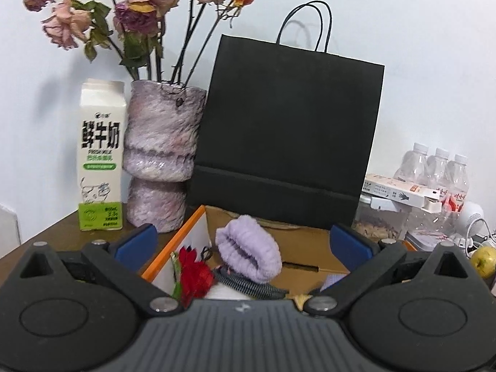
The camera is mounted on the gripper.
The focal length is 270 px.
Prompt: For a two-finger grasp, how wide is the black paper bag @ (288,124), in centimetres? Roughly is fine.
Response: about 25 cm

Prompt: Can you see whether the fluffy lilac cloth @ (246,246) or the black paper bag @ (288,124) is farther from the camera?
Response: the black paper bag

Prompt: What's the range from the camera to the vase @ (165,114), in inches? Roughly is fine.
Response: about 14 in

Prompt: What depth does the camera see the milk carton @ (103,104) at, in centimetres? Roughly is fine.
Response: about 34 cm

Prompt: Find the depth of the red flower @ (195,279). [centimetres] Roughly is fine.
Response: about 23 cm

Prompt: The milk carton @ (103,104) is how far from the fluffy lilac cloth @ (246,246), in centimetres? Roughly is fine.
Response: about 28 cm

